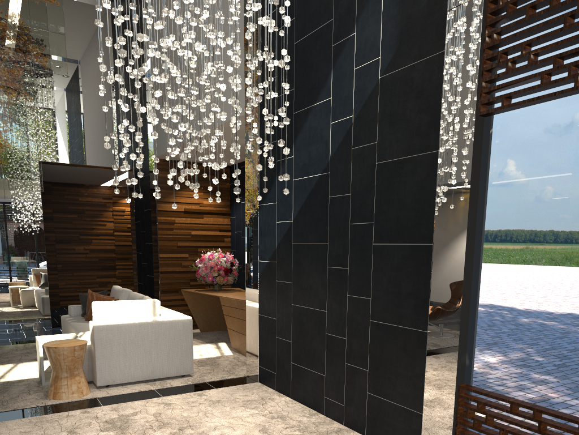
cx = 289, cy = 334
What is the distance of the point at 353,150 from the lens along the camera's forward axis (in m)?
3.63

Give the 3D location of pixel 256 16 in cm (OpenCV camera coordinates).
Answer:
(-32, -304, 466)

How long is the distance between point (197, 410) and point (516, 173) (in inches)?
122

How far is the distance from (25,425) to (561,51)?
433cm

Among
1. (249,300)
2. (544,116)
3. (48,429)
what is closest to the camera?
(544,116)

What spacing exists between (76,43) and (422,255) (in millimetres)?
7889

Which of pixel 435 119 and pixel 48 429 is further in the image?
pixel 48 429

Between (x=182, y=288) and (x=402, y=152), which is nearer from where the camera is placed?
(x=402, y=152)

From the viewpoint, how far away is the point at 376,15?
331 cm

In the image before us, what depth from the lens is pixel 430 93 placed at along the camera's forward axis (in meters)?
2.98

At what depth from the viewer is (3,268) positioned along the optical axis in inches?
317

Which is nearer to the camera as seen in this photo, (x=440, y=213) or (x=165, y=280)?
(x=440, y=213)

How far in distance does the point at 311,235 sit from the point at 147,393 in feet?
7.41

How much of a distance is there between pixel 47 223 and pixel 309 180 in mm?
8797

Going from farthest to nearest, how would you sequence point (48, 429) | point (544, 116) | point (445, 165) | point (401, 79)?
point (48, 429), point (401, 79), point (445, 165), point (544, 116)

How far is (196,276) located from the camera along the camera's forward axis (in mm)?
7744

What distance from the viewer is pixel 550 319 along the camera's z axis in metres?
2.45

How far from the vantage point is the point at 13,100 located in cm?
699

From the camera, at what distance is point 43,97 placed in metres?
7.97

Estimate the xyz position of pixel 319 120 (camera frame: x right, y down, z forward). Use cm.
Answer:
(24, -173, 395)

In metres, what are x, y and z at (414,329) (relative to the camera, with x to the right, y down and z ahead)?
(0.83, -0.04, 3.26)

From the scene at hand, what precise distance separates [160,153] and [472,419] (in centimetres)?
642

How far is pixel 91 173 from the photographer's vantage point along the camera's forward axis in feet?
31.0
